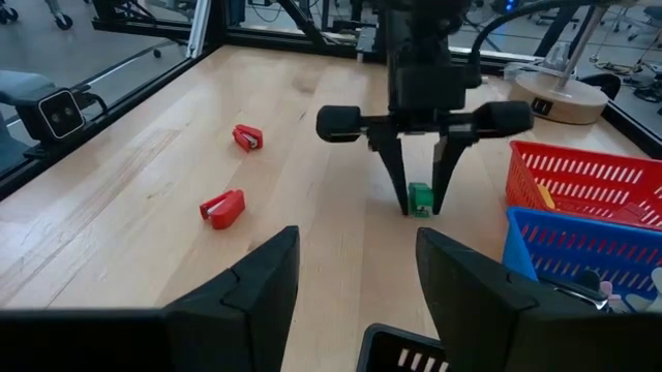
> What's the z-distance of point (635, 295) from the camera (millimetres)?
I'd estimate 261 mm.
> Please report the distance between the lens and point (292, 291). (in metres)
Maybe 0.092 m.
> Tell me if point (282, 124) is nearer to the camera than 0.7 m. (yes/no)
yes
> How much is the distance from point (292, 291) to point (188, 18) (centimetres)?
Just about 84.1 cm.
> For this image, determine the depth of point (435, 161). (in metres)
Estimated at 0.318 m.
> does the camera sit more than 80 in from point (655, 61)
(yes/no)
yes
